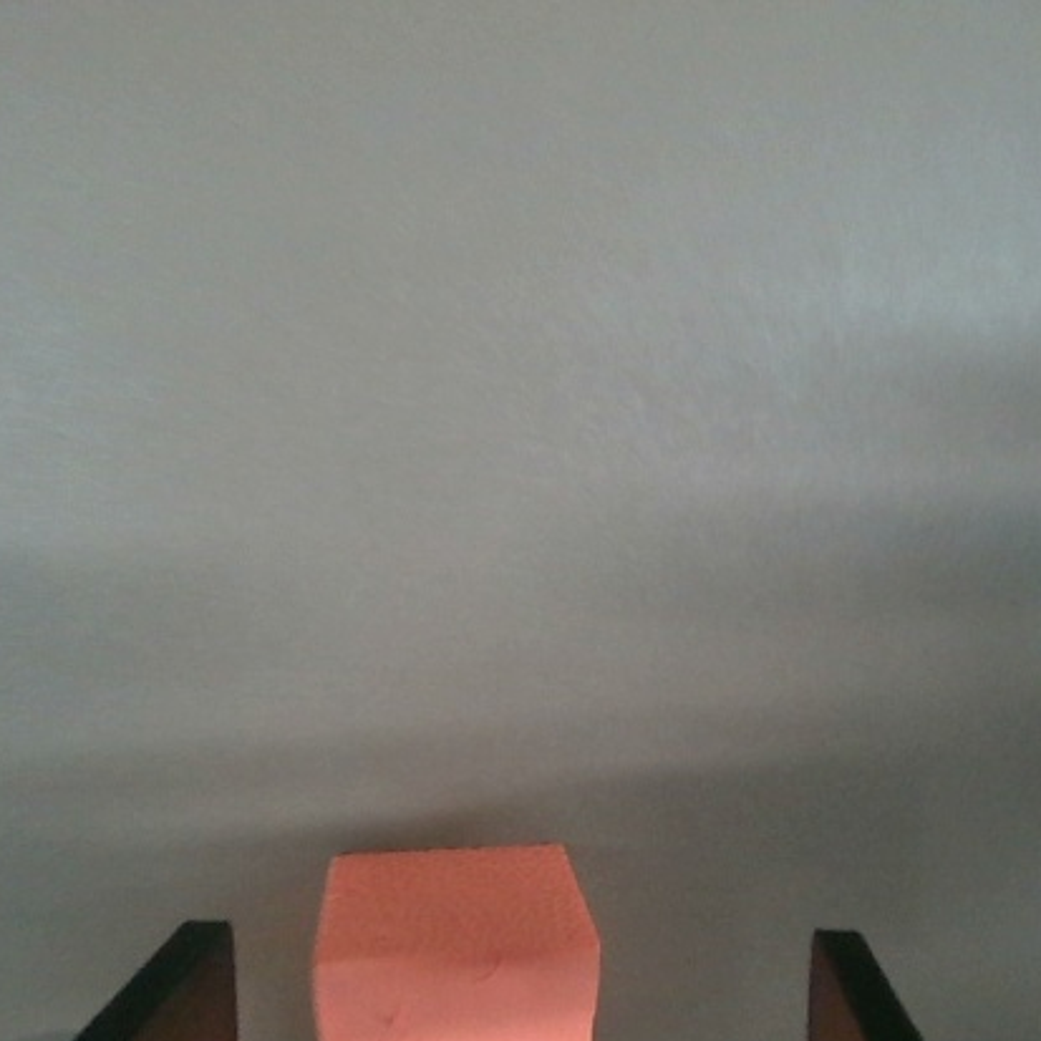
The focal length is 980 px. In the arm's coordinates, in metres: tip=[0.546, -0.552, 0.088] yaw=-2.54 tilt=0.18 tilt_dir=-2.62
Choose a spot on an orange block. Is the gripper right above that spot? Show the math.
Orange block: at (457, 956)
Going straight down, the gripper lands at: (484, 825)
Error right in the image ≈ -0.010 m
Error up in the image ≈ -0.008 m
Image right, in the arm's axes = (cos(yaw), sin(yaw)) = (cos(-2.54), sin(-2.54)) = (-0.824, -0.566)
Image up, in the arm's axes = (-sin(yaw), cos(yaw)) = (0.566, -0.824)
Move = error right × image right + error up × image up = -0.010 × (-0.824, -0.566) + (-0.008) × (0.566, -0.824) = (0.004, 0.012) m
Goal = tip + move = (0.546, -0.552) + (0.004, 0.012) = (0.550, -0.540) m
Distance to move = √(0.004² + 0.012²) = 0.013 m
Lined up (within 0.02 m)? 0.013 < 0.02, so yes
